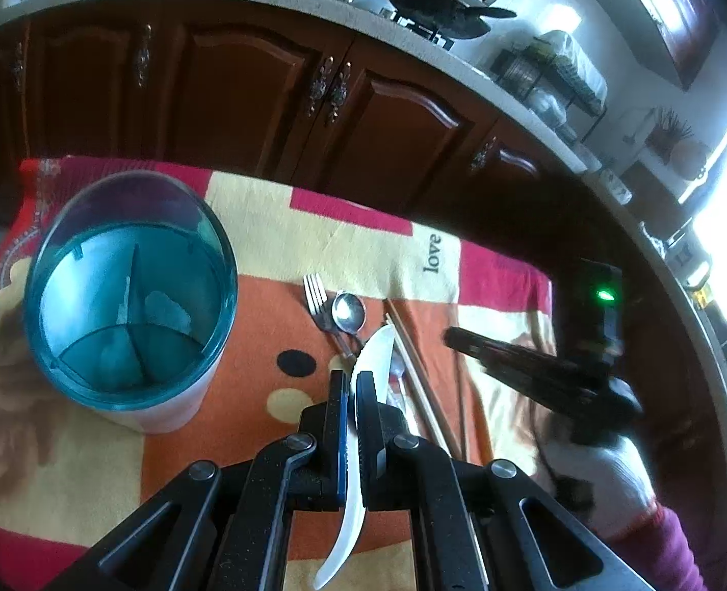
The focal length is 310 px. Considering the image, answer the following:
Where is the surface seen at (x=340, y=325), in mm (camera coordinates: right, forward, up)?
(-23, 316, -30)

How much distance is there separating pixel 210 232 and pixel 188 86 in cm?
59.0

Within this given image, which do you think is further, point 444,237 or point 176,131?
point 176,131

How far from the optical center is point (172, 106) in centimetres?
50.1

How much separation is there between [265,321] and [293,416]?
0.311ft

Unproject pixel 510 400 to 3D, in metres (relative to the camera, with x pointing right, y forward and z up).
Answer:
(0.198, 0.370, -0.138)

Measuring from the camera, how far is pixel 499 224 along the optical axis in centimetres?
94.5

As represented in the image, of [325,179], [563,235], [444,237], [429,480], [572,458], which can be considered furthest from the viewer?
[563,235]

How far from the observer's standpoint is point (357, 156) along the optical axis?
0.71 metres

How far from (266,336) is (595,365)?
26.7cm

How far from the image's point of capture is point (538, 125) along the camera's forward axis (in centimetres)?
64.3

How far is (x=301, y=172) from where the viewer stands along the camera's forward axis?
2.363 ft

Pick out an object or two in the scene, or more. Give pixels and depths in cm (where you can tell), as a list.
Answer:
- chopsticks (417, 376): 32.9 cm
- teal-rimmed divided utensil holder (175, 411)
- purple sleeve (664, 559)
- white curved spoon (376, 353): 15.9 cm

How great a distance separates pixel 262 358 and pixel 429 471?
22.3 cm

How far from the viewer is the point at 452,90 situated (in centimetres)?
58.3

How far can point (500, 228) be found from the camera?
3.142 ft

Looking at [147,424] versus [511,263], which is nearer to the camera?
[147,424]

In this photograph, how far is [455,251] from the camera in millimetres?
430
